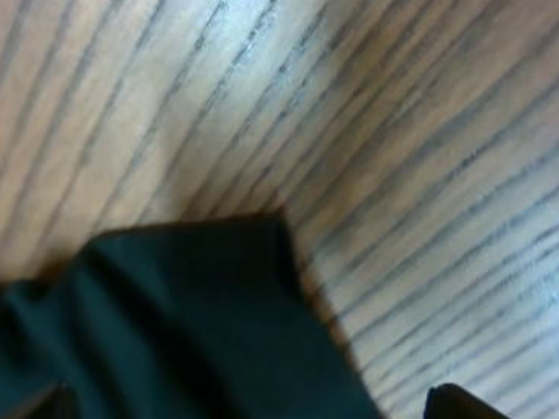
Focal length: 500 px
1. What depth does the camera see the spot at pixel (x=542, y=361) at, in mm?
134 millimeters
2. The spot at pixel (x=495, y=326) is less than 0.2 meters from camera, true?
Yes
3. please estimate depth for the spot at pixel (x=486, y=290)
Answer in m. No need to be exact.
0.13 meters
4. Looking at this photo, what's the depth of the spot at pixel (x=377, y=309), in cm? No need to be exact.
13 centimeters
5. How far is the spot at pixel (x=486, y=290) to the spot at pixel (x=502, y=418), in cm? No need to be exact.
6 centimeters
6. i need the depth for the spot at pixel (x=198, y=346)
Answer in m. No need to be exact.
0.14 meters
